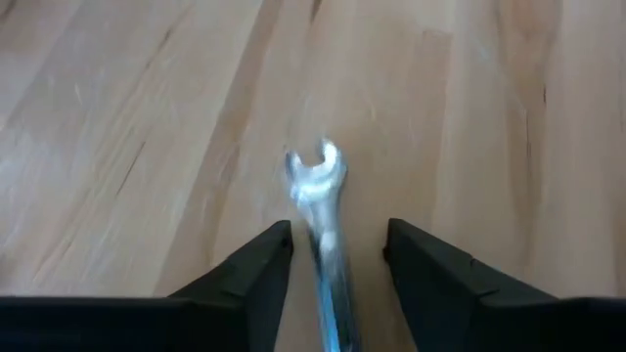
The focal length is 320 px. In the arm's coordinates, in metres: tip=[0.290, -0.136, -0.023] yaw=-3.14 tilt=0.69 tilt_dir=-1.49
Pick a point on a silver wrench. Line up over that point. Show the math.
Silver wrench: at (323, 196)
Where the gripper would land: (344, 233)
Error right in the picture ≈ -0.007 m
Error up in the picture ≈ 0.008 m
Picture right, in the arm's axes = (cos(yaw), sin(yaw)) = (cos(-3.14), sin(-3.14)) = (-1.000, -0.002)
Picture up, in the arm's axes = (-sin(yaw), cos(yaw)) = (0.002, -1.000)
Move = error right × picture right + error up × picture up = -0.007 × (-1.000, -0.002) + 0.008 × (0.002, -1.000) = (0.007, -0.008) m
New position = tip + move = (0.290, -0.136) + (0.007, -0.008) = (0.297, -0.144) m
Distance to move = √(0.007² + (-0.008)²) = 0.011 m
Lined up to begin with (within 0.02 m)? 0.011 < 0.02, so yes
